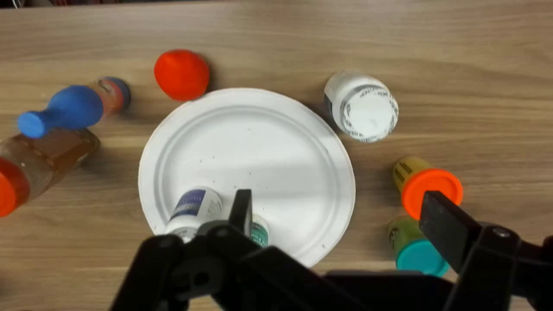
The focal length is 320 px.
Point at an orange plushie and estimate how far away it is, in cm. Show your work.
Pixel: (182, 74)
Edges: (154, 75), (210, 75)
Size in the image = 210 - 154 = 56 px
Actual size ~ 4.6 cm
Distance = focal length * actual size / size in the image = 320 * 4.6 / 56 = 26.3 cm
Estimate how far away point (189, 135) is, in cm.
31.6
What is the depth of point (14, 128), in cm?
31.8
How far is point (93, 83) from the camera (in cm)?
26.5
